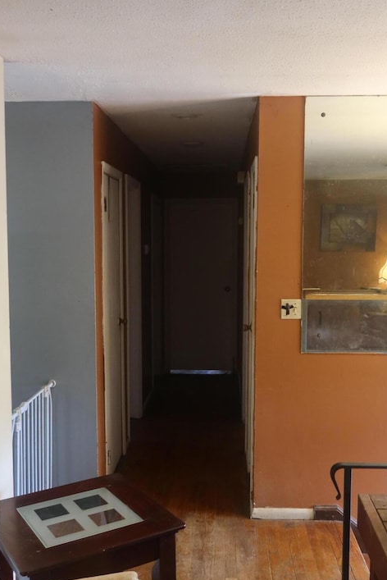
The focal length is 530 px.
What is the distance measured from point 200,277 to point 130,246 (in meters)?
1.91

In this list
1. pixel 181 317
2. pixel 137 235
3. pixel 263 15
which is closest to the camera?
pixel 263 15

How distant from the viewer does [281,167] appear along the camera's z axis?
298 cm

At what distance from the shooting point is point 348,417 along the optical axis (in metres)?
3.07

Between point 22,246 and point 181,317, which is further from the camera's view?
point 181,317

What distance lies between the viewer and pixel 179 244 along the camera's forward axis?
20.9 feet

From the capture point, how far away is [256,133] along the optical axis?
3.18m

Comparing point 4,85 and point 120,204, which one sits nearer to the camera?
point 4,85

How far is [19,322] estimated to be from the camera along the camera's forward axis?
10.4ft

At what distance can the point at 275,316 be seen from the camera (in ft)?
10.00

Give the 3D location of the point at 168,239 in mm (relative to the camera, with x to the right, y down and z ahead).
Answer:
(-301, -617, 6387)

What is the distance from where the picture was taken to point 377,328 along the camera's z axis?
2991 millimetres

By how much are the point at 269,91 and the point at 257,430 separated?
6.31 feet

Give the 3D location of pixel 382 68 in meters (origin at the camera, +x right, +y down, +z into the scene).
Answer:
(0.87, -1.02, 2.40)

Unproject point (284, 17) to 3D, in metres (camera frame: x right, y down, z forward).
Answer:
(0.32, -0.96, 1.83)

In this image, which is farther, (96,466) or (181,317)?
(181,317)

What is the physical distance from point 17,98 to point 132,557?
8.08 ft

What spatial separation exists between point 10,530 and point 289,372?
5.75 ft

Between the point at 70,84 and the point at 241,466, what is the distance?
277 centimetres

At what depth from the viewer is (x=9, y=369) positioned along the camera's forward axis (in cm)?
239

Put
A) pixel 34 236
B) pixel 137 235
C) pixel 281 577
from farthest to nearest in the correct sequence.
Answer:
1. pixel 137 235
2. pixel 34 236
3. pixel 281 577

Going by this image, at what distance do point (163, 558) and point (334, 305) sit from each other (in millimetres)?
1710

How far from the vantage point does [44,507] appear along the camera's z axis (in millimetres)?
1986
